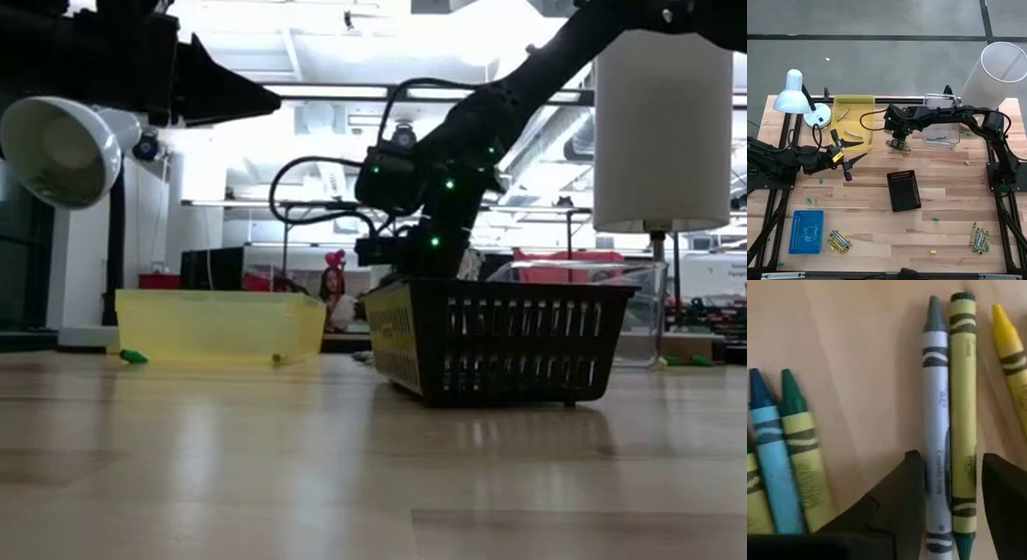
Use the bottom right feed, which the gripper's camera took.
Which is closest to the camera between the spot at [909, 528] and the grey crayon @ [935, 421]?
spot at [909, 528]

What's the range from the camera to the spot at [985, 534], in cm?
11.1

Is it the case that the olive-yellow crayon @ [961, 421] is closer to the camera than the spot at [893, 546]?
no

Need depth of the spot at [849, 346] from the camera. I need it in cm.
10.8

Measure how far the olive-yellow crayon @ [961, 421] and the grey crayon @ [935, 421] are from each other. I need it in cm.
0.8

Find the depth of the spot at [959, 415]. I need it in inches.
3.9

